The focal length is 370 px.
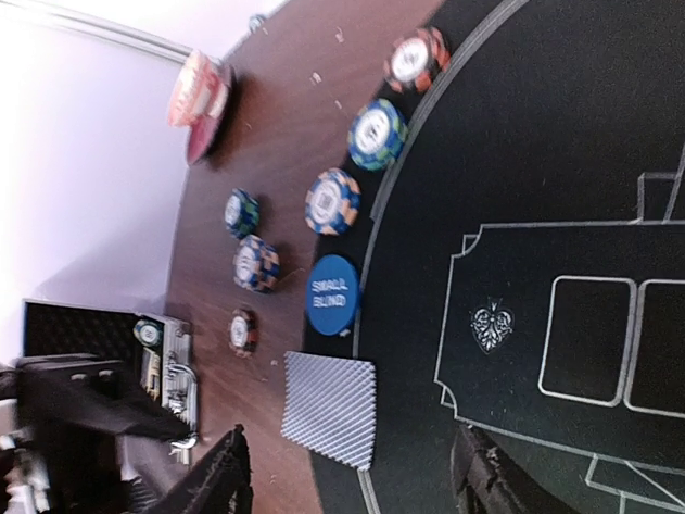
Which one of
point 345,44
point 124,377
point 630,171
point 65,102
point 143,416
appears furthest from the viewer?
point 65,102

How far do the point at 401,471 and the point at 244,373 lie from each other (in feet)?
0.599

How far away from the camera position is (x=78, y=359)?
17.5cm

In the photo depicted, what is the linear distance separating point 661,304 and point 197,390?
43.3 centimetres

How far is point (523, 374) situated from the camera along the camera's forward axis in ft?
0.424

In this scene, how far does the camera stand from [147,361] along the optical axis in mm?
515

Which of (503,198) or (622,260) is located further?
(503,198)

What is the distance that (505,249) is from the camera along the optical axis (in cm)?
14.5

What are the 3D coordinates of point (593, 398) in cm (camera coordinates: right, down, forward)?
(9.1, 5.2, 10.6)

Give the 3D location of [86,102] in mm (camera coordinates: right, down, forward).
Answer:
(-442, -263, 490)

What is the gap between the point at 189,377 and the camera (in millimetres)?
392

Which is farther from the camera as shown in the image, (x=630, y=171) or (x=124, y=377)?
(x=124, y=377)

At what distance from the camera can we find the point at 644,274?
99 millimetres

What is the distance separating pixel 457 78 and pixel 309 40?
204 mm

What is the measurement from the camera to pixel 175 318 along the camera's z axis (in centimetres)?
49.0

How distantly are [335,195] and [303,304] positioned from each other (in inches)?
3.16

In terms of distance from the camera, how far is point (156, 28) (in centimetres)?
51.4

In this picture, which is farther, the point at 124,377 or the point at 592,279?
the point at 124,377

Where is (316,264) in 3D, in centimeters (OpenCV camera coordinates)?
(-1.7, 0.5, 23.6)

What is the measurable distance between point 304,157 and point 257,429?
0.226 m

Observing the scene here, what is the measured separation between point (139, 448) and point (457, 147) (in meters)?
0.204

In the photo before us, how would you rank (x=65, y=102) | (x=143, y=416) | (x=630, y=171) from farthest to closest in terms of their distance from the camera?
(x=65, y=102)
(x=143, y=416)
(x=630, y=171)

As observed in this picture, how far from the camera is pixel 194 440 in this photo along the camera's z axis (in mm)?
386
